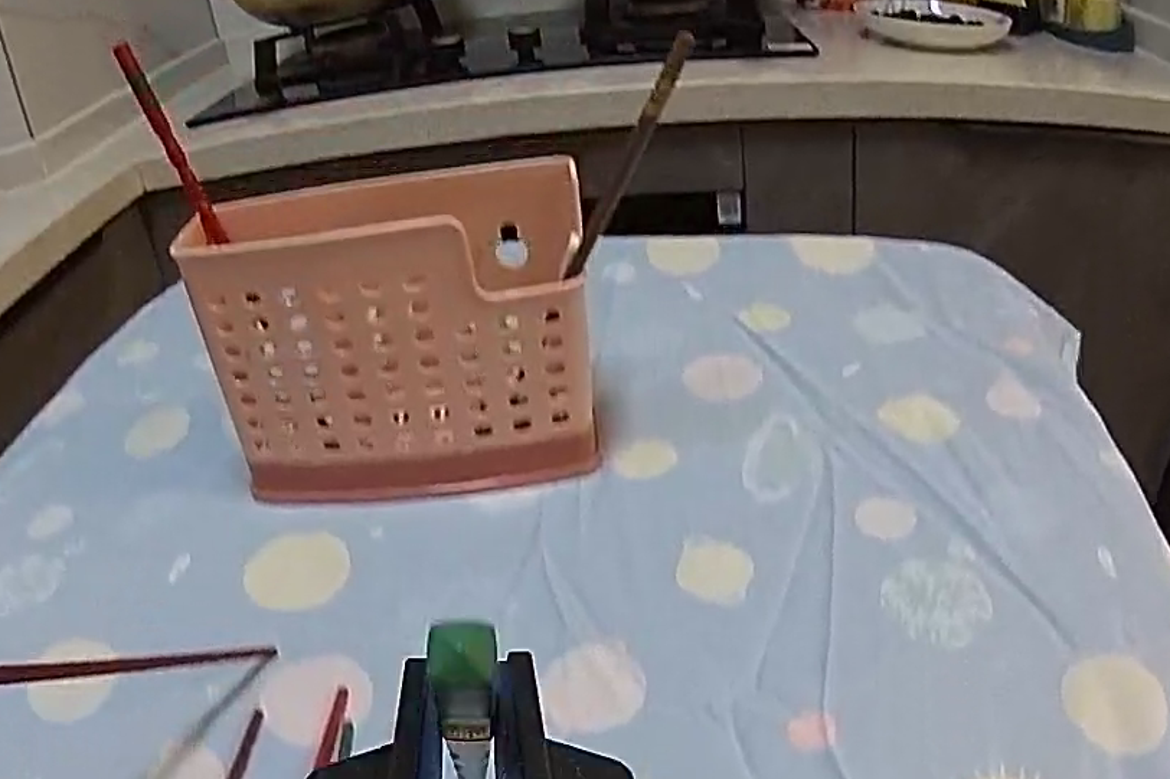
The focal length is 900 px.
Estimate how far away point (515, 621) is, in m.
0.371
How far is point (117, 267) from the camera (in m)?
0.929
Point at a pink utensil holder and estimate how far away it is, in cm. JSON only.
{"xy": [396, 341], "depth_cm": 40.1}
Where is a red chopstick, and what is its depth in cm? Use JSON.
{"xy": [196, 192], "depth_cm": 41.8}
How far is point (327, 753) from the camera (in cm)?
32.9
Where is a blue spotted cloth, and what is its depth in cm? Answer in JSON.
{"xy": [862, 589], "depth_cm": 35.2}
